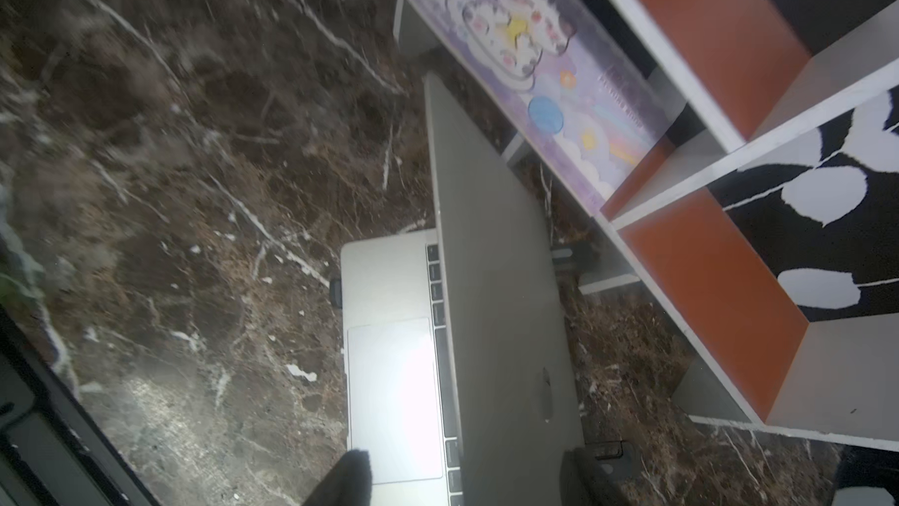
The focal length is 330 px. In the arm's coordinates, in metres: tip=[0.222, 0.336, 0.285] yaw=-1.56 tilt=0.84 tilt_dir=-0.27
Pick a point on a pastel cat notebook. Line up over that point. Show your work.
Pastel cat notebook: pixel (510, 19)
Going straight down, the gripper lands at: (387, 417)
Error right in the image ≈ 0.088 m
Error up in the image ≈ 0.367 m
Image right, in the arm's axes = (cos(yaw), sin(yaw)) = (cos(-1.56), sin(-1.56)) = (0.011, -1.000)
Image up, in the arm's axes = (-sin(yaw), cos(yaw)) = (1.000, 0.011)
Move = error right × image right + error up × image up = 0.088 × (0.011, -1.000) + 0.367 × (1.000, 0.011) = (0.368, -0.084) m
Target = tip + move = (0.222, 0.336) + (0.368, -0.084) = (0.590, 0.252) m
Length of the move = √(0.368² + (-0.084)²) = 0.377 m
Lined up already (within 0.02 m)? 0.377 ≥ 0.02, so no
